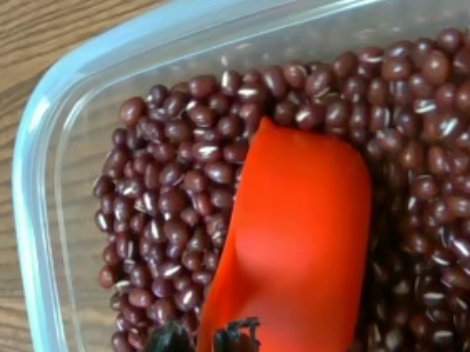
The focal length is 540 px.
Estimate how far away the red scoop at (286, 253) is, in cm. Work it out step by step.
Actual size ≈ 3.2 cm
Opposite edges: (226, 238), (362, 272)
Size in pixels = √((362 - 226)² + (272 - 238)²) = 140 px
Distance = focal length · actual size / size in pixels = 540 · 3.2 / 140 = 12.3 cm
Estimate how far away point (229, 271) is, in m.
0.112
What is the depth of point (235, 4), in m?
0.108
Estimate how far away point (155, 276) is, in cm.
15.3
